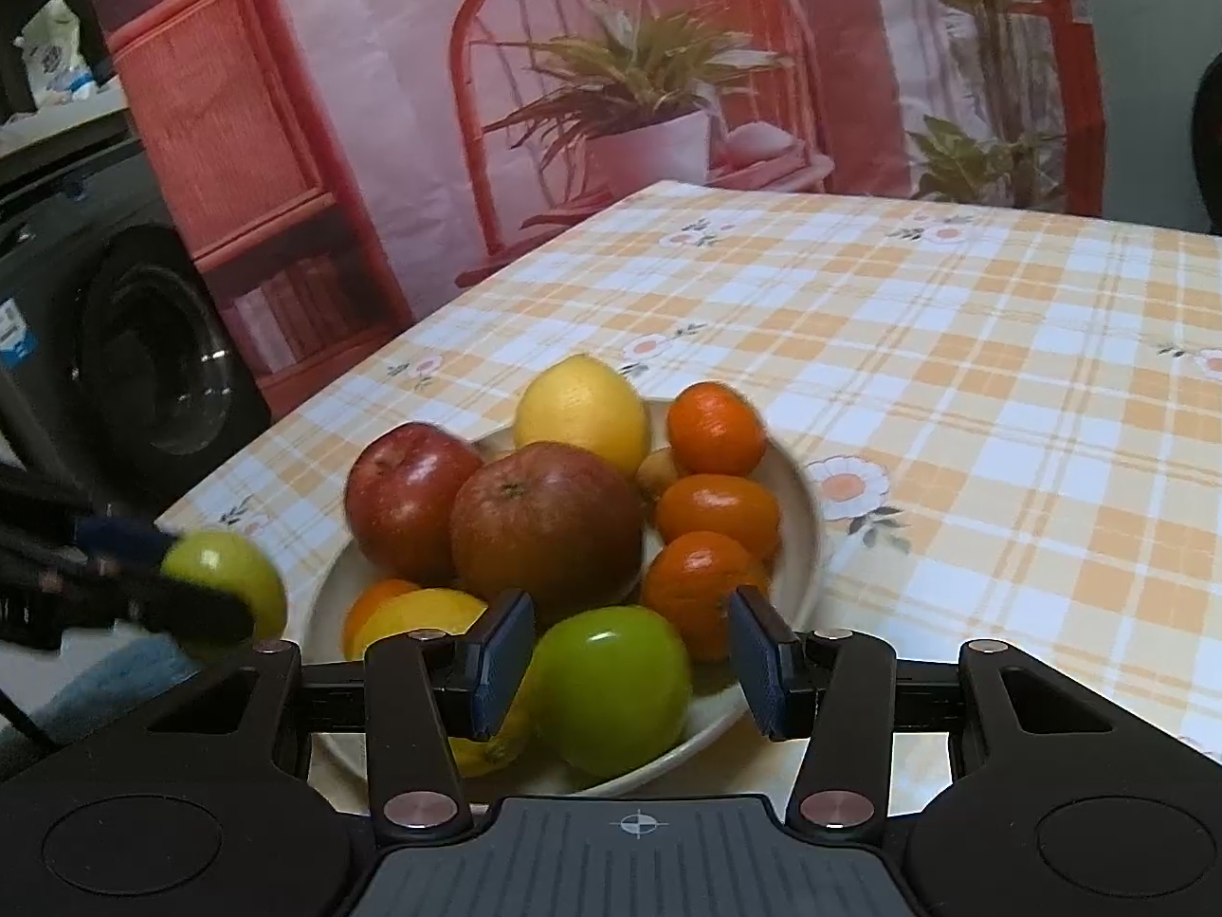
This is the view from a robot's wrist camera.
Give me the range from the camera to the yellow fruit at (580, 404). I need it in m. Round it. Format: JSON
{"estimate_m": 0.27}

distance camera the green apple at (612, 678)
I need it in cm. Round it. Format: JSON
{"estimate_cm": 17}

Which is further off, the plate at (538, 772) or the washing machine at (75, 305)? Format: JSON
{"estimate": "washing machine"}

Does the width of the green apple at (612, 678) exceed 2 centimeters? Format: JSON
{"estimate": true}

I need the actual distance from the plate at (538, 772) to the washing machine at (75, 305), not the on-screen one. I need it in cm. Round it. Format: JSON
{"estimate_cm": 99}

